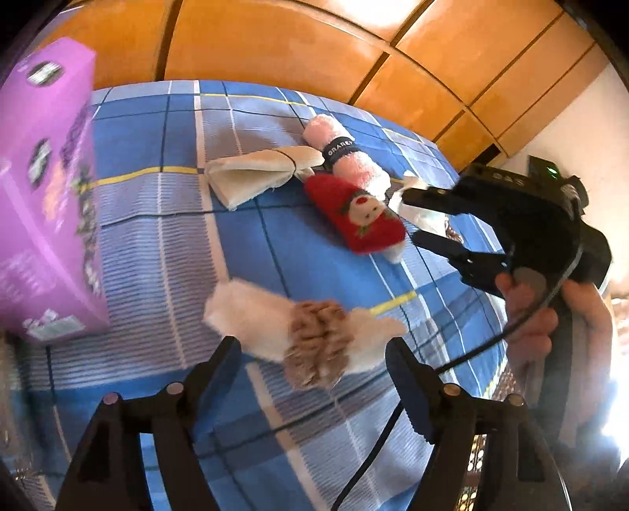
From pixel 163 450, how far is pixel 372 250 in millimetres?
196

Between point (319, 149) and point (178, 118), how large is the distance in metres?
0.167

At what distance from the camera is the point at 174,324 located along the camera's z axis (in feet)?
0.411

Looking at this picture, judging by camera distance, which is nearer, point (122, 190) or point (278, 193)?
point (122, 190)

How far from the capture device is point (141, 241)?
13.3 centimetres

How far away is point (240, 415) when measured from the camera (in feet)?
0.388

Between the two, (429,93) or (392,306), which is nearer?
(392,306)

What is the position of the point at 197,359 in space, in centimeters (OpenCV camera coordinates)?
(-6.7, 4.9, 12.3)

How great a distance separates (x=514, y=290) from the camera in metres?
0.136

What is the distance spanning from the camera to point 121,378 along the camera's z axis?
9.5cm

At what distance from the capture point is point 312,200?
0.218 meters

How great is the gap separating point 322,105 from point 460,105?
1.631 feet

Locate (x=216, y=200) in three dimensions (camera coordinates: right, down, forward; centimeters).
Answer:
(-7.7, -5.9, 17.5)

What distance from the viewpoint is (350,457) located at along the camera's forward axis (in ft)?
0.417

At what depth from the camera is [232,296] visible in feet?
0.433

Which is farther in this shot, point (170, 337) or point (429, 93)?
point (429, 93)

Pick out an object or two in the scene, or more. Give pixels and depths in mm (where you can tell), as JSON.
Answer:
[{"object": "dark band", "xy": [336, 151]}, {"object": "beige tied cloth", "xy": [260, 172], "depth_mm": 182}, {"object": "purple box", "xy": [43, 197]}, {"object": "brown scrunchie", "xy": [307, 334], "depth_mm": 124}, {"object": "blue plaid bed sheet", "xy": [157, 255], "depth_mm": 136}]

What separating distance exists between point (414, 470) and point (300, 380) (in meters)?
0.136
